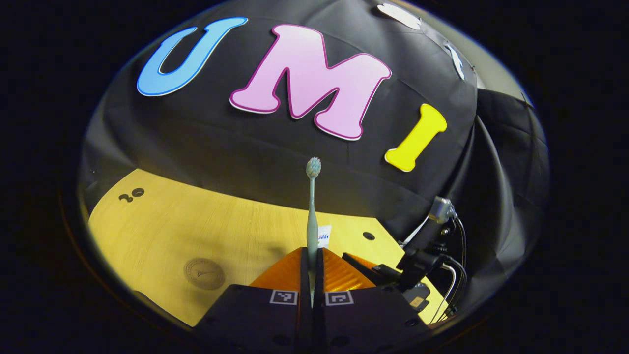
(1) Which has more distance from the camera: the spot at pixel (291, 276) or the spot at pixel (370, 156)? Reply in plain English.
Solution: Of the spot at pixel (370, 156) and the spot at pixel (291, 276), the one farther from the camera is the spot at pixel (370, 156).
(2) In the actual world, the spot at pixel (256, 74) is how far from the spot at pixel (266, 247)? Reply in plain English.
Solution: The distance of the spot at pixel (256, 74) from the spot at pixel (266, 247) is about 484 millimeters.
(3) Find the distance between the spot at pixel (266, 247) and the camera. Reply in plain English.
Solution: From where the picture was taken, the spot at pixel (266, 247) is about 367 millimeters away.
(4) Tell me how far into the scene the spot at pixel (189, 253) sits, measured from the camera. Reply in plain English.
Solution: In camera coordinates, the spot at pixel (189, 253) has a depth of 239 millimeters.
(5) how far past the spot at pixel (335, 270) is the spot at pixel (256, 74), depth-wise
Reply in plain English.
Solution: The depth of the spot at pixel (256, 74) minus the depth of the spot at pixel (335, 270) comes out to 163 millimeters.
